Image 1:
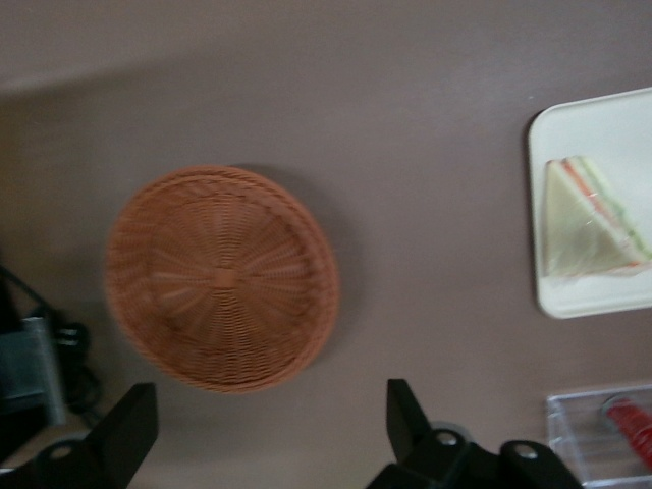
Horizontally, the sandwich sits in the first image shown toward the right.
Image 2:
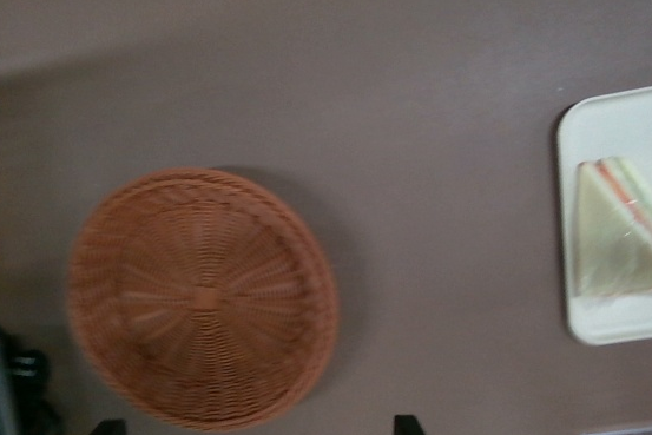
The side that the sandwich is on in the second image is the right.
